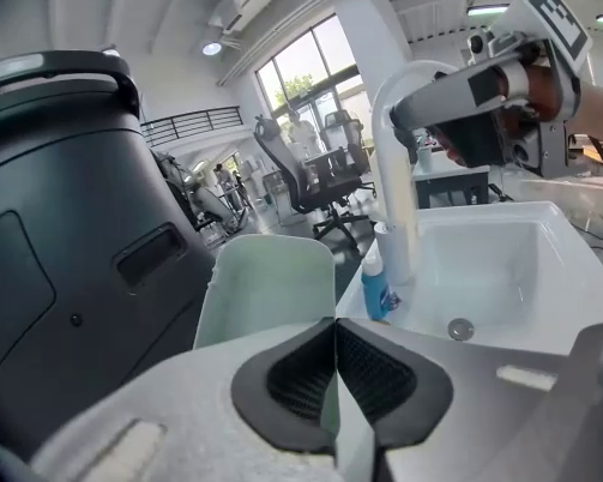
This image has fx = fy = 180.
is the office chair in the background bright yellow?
no, the office chair is black and grey.
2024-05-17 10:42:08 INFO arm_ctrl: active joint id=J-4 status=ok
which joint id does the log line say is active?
the active joint id is J-4.
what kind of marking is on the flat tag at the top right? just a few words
black and white squares
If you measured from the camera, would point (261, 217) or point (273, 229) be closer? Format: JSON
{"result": "point (273, 229)"}
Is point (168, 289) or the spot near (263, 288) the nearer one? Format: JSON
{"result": "spot near (263, 288)"}
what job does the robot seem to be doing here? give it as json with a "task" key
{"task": "working at a sink, possibly handling or washing something"}
